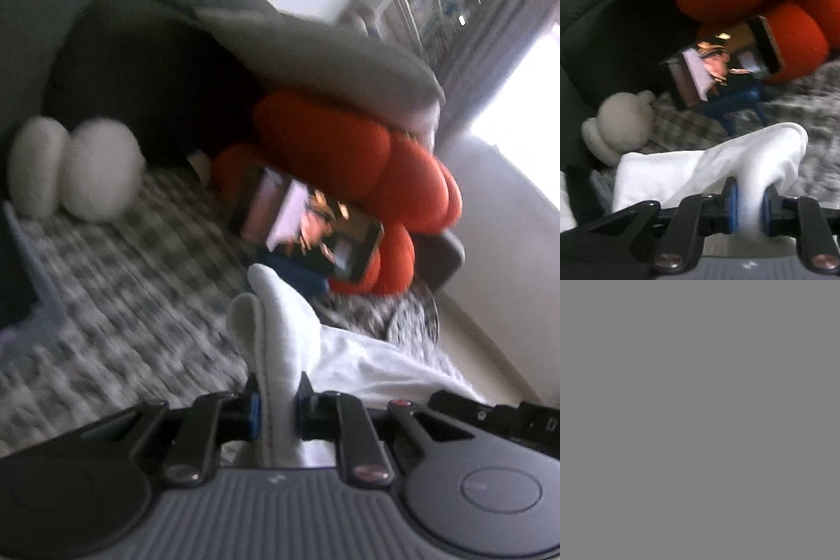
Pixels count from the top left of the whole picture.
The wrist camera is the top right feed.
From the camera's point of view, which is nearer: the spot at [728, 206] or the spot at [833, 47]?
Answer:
Looking at the spot at [728, 206] and the spot at [833, 47], the camera sits closer to the spot at [728, 206].
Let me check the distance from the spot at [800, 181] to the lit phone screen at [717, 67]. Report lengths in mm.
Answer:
Going straight from the spot at [800, 181] to the lit phone screen at [717, 67] covers 178 millimetres.
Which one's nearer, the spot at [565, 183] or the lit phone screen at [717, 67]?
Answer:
In the depth comparison of the spot at [565, 183] and the lit phone screen at [717, 67], the closer one is the lit phone screen at [717, 67].
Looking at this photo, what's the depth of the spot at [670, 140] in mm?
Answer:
The spot at [670, 140] sits 453 millimetres from the camera.
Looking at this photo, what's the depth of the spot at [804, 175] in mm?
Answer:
The spot at [804, 175] sits 261 millimetres from the camera.
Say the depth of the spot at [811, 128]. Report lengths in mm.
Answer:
The spot at [811, 128] lies at roughly 290 millimetres from the camera.
